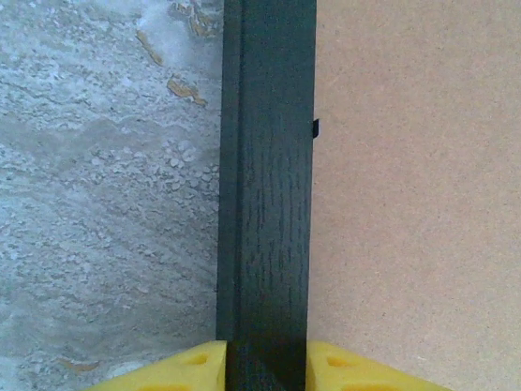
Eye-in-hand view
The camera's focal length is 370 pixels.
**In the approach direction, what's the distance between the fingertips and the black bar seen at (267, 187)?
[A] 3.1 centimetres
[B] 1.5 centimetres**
B

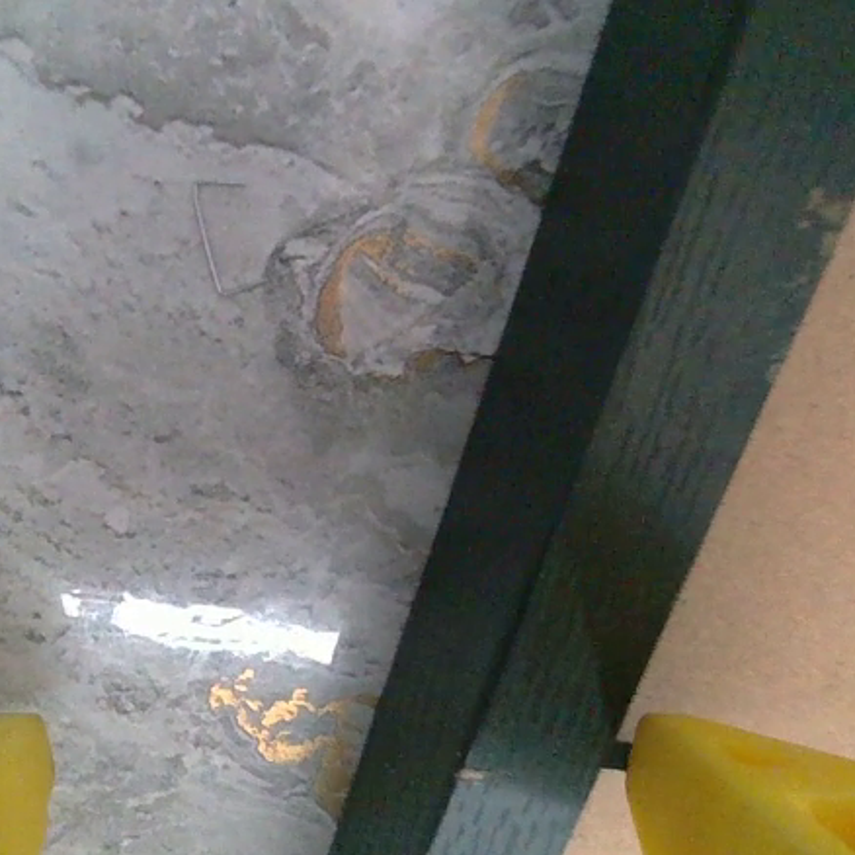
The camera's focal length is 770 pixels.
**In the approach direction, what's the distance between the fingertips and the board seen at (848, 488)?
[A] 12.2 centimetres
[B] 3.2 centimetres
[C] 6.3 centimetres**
B

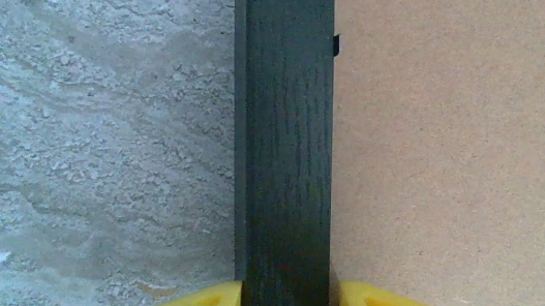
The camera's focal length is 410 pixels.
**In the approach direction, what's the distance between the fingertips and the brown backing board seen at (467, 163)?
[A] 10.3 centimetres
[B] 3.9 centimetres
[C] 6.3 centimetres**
B

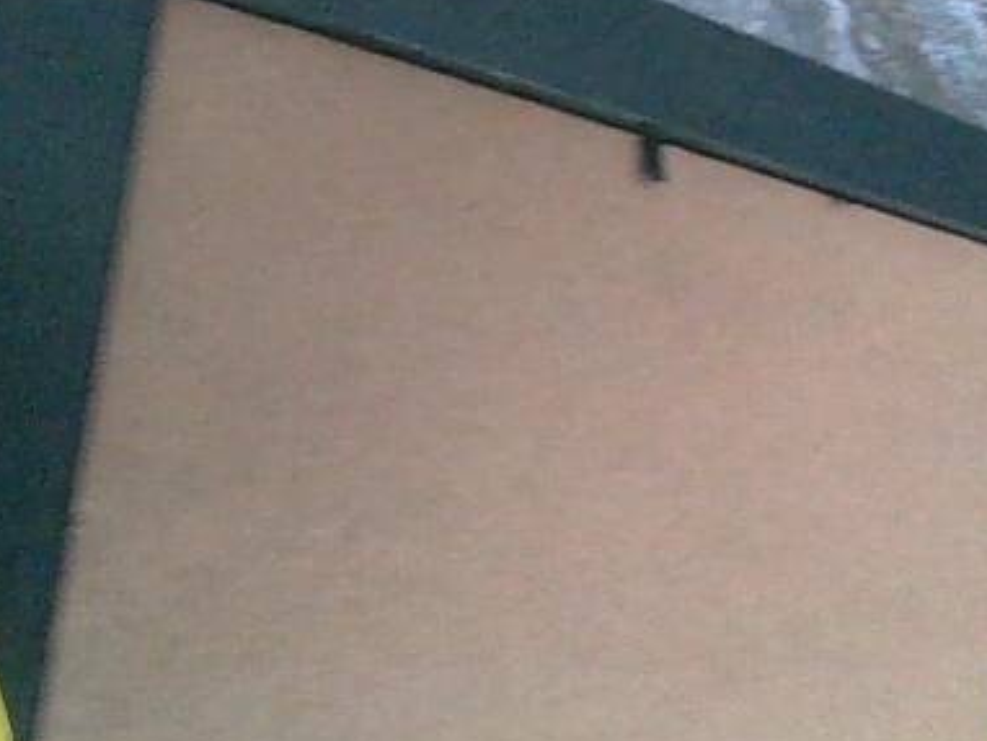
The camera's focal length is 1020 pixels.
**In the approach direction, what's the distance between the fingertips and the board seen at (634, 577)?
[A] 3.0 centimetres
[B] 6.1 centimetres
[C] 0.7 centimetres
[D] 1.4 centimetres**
B

